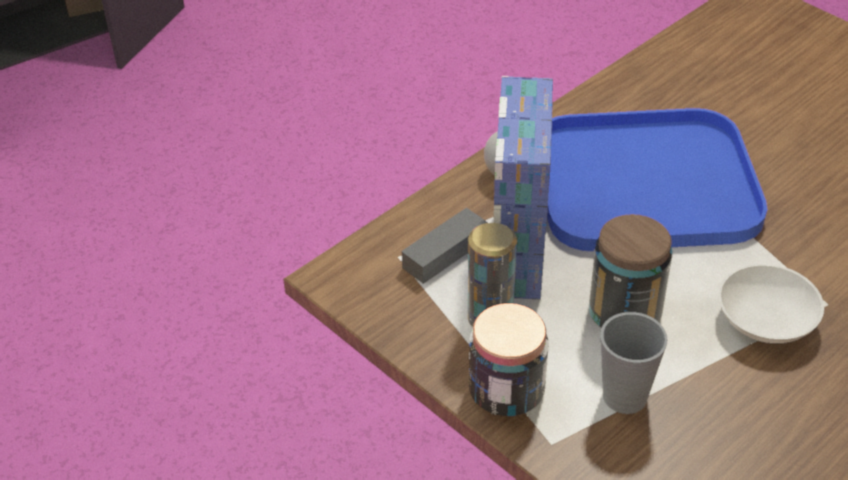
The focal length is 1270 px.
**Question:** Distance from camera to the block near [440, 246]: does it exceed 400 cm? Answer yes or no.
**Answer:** No.

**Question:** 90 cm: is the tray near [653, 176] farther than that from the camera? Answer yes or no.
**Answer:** Yes.

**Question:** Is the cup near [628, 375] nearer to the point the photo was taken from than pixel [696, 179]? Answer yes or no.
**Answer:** Yes.

